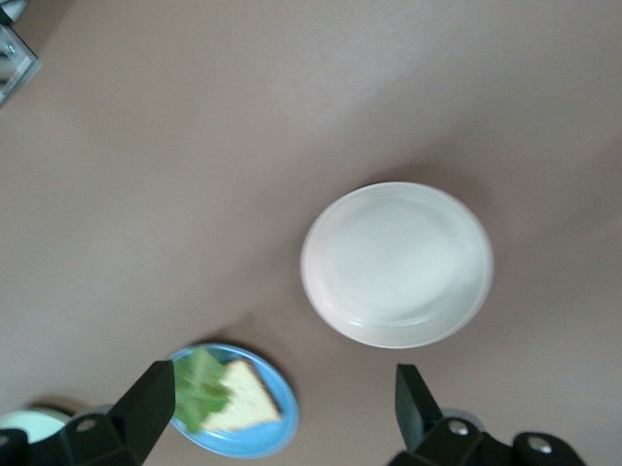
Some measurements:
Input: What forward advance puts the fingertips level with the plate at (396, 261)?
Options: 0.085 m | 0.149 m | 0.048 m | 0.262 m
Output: 0.262 m
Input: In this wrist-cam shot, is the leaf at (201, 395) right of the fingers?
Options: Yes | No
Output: No
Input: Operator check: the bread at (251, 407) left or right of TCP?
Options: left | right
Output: left
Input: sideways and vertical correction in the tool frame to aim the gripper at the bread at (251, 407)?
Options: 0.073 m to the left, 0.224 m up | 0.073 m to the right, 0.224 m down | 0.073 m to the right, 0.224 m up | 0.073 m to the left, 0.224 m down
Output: 0.073 m to the left, 0.224 m down
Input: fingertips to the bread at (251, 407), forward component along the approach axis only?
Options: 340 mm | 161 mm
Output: 340 mm
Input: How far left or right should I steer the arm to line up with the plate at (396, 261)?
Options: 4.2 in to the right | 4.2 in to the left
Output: 4.2 in to the right
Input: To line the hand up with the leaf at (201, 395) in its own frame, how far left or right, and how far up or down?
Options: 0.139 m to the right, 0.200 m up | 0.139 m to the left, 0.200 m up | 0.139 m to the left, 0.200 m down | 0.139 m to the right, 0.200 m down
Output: 0.139 m to the left, 0.200 m down
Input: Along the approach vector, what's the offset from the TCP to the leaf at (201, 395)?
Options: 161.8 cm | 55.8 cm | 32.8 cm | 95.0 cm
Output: 32.8 cm
